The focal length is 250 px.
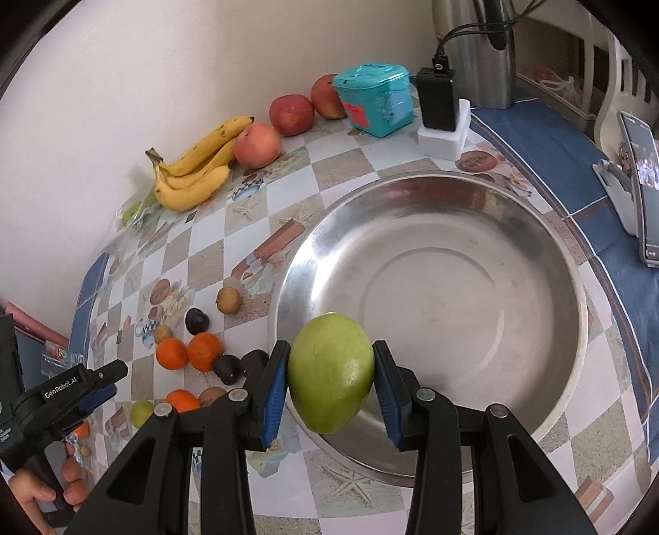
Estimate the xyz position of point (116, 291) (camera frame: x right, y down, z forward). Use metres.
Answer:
(-0.415, 0.017, 0.366)

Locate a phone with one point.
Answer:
(641,185)

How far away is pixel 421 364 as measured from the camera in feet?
0.532

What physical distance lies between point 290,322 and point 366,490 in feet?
0.460

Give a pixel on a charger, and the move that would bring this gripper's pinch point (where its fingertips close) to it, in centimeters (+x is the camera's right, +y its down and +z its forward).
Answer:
(439, 99), offset (10.7, -21.5, 5.1)

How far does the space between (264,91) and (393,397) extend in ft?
1.594

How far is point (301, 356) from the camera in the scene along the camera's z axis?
0.099m

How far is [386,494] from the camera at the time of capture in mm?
126

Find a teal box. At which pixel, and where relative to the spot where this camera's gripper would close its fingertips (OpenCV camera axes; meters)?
[375, 99], offset (0.053, -0.248, 0.101)

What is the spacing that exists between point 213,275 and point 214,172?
17.6cm

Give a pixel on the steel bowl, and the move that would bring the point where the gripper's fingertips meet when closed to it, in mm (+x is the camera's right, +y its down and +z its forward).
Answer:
(433, 288), offset (79, -32, 53)

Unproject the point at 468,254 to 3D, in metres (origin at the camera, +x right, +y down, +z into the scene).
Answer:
(0.114, -0.023, 0.182)

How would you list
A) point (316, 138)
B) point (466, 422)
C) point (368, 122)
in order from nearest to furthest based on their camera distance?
point (466, 422), point (368, 122), point (316, 138)

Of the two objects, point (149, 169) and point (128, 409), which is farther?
point (149, 169)

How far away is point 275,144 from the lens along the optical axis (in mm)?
314

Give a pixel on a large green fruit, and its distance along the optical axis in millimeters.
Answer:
(332, 371), 92 millimeters

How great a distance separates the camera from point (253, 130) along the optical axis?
11.70 inches

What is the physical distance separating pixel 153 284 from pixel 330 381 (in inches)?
14.15

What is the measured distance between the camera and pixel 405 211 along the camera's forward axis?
20.9 centimetres

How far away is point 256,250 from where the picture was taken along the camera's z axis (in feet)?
0.871

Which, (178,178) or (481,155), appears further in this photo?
(178,178)

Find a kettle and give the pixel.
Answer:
(482, 54)

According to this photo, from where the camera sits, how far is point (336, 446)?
0.420 feet
